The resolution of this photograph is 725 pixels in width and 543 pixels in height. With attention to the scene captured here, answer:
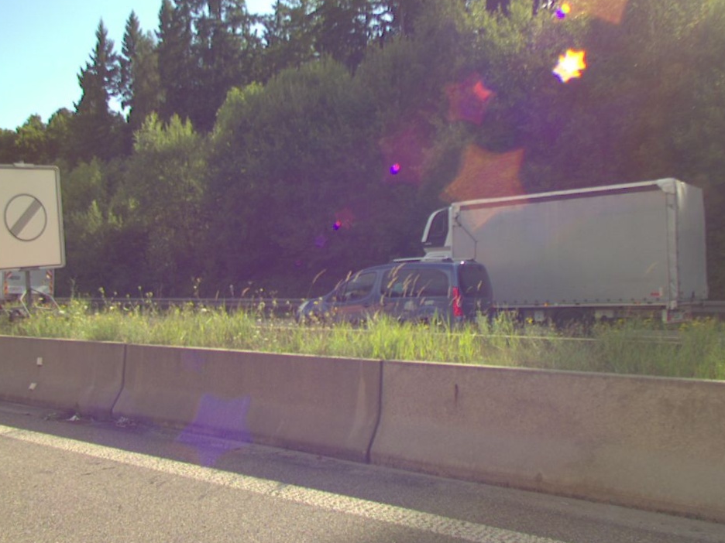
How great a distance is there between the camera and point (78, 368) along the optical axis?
9.10m

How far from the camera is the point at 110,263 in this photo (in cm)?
4127

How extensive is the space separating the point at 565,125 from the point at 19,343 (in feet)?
69.3

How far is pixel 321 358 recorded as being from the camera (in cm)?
704

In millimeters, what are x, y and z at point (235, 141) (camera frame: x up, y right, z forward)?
(5863, -5941, 35530)

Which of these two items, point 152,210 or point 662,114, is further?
point 152,210

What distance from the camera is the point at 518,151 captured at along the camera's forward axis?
2817 cm

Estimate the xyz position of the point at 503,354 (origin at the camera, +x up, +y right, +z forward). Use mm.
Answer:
(-728, 1236, 7147)

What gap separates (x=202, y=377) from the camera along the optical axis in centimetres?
791

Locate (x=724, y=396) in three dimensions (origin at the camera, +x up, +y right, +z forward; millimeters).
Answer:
(-771, 2260, 5217)

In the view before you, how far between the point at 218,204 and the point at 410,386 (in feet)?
101

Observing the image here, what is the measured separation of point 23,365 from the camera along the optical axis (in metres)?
9.82

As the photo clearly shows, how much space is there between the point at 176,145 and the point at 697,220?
2977cm

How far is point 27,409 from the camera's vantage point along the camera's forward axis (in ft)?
30.5

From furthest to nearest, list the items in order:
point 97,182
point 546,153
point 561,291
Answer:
point 97,182 → point 546,153 → point 561,291

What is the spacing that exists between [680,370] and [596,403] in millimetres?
596

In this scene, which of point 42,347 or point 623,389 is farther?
point 42,347

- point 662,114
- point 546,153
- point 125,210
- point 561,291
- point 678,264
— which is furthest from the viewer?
point 125,210

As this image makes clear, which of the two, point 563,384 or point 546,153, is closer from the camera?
point 563,384

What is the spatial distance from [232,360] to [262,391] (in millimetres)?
476

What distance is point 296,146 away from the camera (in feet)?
107

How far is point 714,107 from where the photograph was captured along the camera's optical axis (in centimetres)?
2682

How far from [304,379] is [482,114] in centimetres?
2235
